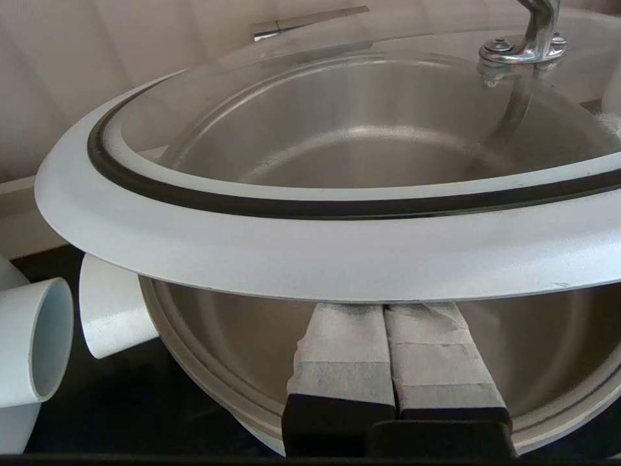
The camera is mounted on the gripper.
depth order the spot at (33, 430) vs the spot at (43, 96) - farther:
spot at (43, 96)
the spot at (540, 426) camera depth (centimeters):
16.3
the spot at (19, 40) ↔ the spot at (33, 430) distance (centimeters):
30.5
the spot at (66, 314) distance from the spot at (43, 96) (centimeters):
23.0
